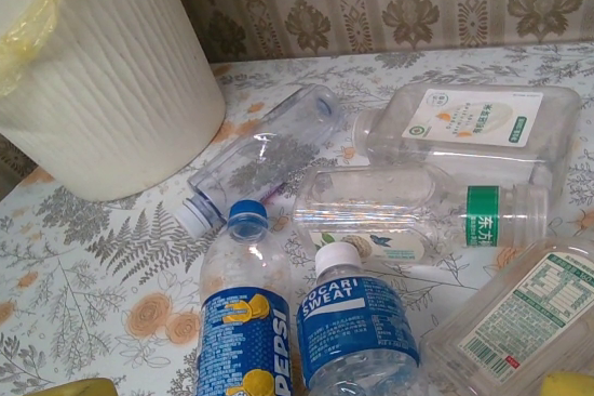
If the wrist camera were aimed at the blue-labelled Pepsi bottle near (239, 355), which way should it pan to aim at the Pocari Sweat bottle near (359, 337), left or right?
right
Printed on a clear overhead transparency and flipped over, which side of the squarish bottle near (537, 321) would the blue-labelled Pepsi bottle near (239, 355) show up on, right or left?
right
